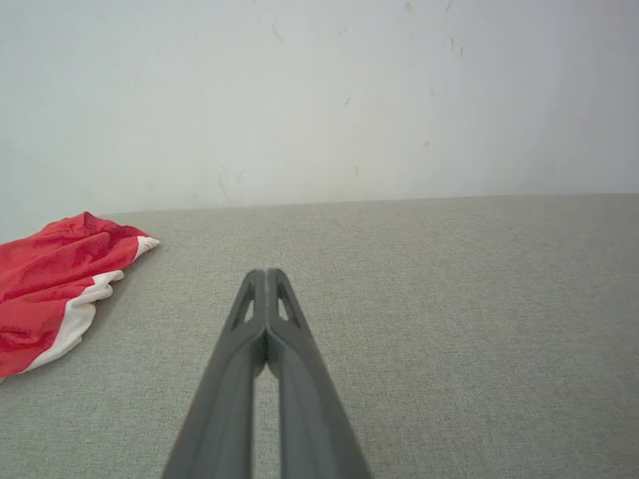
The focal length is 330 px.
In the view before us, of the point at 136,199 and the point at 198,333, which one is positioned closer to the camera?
the point at 198,333

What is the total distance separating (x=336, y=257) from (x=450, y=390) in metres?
0.165

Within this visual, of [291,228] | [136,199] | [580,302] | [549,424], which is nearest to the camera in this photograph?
[549,424]

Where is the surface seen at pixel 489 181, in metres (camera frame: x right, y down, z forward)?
(0.340, -0.117, 0.704)

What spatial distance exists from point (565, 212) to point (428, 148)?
0.245 m

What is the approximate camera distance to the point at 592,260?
0.387 metres

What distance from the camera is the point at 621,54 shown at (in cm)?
59.1

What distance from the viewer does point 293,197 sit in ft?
2.188

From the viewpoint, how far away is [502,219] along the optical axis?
1.523ft

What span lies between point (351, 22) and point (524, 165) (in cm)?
44.2

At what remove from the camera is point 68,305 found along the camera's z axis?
0.251 m

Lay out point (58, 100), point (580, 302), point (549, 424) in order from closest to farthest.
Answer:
point (549, 424)
point (580, 302)
point (58, 100)

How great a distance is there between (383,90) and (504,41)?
0.675 ft

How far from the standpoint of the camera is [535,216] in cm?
47.5

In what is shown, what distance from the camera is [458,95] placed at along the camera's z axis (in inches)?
23.47

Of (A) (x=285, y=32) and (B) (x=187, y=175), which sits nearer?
(A) (x=285, y=32)

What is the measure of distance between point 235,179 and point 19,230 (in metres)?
0.493

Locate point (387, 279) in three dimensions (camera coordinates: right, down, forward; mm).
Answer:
(66, 40, 340)

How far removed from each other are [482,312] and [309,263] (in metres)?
0.166

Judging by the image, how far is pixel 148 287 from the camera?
1.062 feet

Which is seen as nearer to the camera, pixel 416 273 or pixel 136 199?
pixel 416 273

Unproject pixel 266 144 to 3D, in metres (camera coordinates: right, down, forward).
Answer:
(-0.099, -0.177, 0.598)

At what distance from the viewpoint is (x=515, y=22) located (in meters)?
0.540
